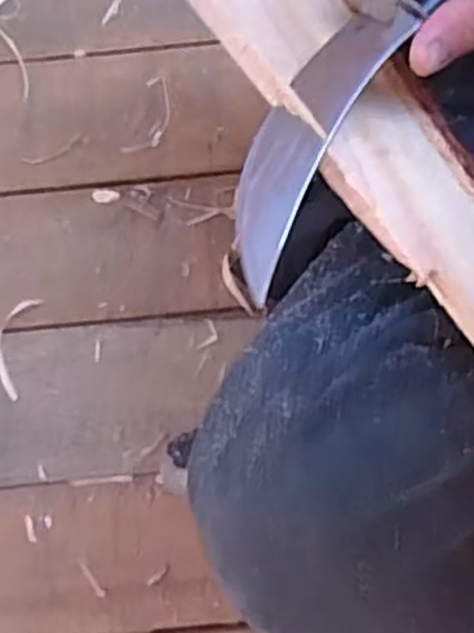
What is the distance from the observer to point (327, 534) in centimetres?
27.8

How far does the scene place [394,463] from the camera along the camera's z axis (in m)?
0.278

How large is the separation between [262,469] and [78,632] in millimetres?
284

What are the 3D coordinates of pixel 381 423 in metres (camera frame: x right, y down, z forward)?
(0.049, 0.035, 0.283)

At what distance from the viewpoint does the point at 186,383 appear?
0.515 metres

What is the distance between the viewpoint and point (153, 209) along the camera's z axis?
0.535m

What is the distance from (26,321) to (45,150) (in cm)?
11.1

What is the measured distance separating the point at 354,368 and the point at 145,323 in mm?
257

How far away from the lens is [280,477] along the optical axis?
0.281m

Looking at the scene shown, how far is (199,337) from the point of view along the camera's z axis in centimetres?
51.8

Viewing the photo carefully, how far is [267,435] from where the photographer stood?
289 mm

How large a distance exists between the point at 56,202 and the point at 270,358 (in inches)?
10.92

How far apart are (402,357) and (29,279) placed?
1.020ft

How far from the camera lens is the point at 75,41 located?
0.548 m

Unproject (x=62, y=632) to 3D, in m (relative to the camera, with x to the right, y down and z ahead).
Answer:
(-0.101, 0.184, 0.516)

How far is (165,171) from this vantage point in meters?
0.536

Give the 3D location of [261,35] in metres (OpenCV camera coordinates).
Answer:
(0.009, -0.102, 0.295)

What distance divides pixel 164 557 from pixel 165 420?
80 mm

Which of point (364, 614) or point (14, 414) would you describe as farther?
point (14, 414)
